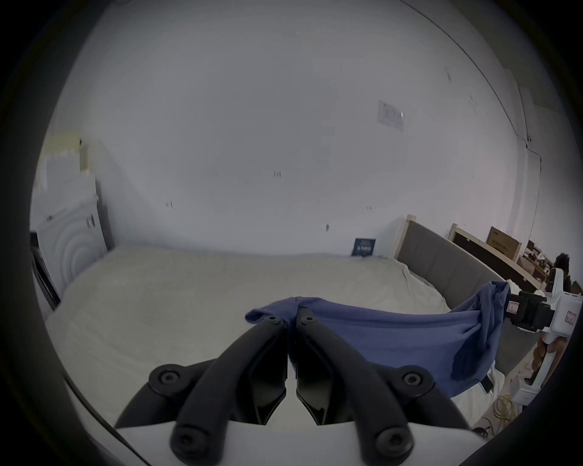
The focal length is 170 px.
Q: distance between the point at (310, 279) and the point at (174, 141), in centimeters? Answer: 105.7 cm
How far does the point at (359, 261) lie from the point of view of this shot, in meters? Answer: 1.037 m
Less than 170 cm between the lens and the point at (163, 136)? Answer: Yep
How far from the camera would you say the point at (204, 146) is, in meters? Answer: 0.769 m
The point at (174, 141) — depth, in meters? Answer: 0.719 m
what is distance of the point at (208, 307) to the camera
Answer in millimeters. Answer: 562 mm
